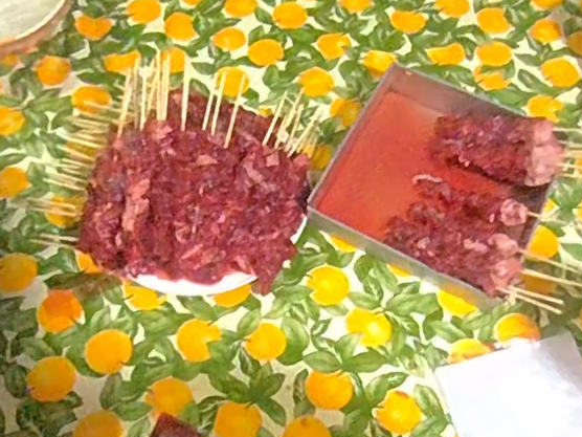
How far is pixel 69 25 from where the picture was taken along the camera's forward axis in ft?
2.717

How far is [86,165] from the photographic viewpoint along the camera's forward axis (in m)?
0.675

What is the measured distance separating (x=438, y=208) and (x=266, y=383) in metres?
0.276

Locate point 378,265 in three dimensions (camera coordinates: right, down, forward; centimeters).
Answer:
(9.9, 5.4, 68.6)

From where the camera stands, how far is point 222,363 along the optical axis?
0.633 m

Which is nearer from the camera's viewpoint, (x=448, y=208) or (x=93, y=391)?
(x=93, y=391)

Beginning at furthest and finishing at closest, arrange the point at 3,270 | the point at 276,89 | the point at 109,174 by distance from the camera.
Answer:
the point at 276,89 > the point at 3,270 > the point at 109,174

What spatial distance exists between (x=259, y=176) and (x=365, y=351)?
21.6 centimetres

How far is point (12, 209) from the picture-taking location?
2.336 ft

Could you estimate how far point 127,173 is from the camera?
0.606m

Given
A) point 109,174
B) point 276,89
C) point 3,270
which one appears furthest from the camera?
point 276,89

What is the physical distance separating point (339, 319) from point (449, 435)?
159 mm

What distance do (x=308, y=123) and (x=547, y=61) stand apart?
0.349 metres

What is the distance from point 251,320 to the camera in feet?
2.144

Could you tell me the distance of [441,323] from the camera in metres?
0.653

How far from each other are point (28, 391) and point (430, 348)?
415mm

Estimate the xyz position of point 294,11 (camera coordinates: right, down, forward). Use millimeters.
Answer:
(5, -295, 854)

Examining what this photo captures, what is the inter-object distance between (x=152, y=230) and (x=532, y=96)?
521 mm

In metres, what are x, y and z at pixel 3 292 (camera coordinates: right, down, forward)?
(-0.311, 0.080, 0.664)

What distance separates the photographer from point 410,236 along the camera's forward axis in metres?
0.678

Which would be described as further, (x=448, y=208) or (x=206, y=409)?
(x=448, y=208)

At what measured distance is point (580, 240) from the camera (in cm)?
68.9

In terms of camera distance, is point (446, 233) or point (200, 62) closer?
point (446, 233)
